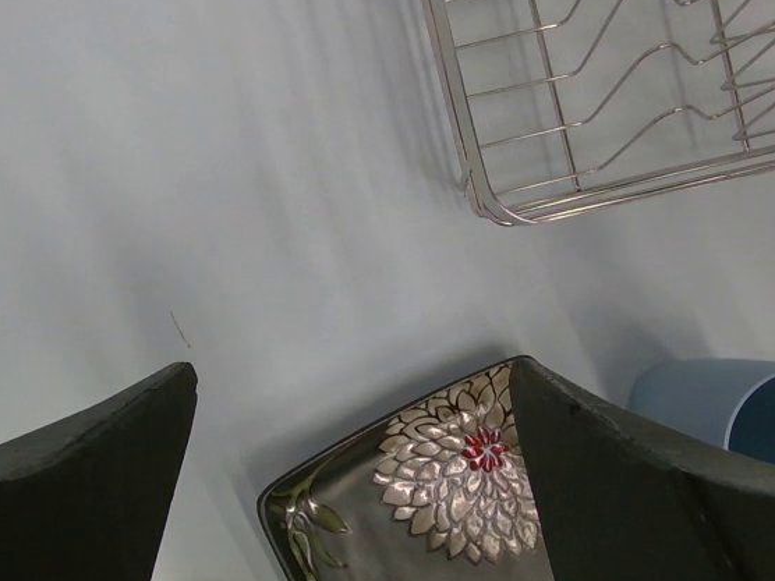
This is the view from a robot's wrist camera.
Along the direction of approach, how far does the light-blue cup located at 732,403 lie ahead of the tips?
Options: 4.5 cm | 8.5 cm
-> 4.5 cm
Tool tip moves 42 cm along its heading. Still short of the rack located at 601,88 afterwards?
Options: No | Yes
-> No
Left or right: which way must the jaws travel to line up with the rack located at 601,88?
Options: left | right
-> right
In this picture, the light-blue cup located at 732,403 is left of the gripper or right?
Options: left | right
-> right
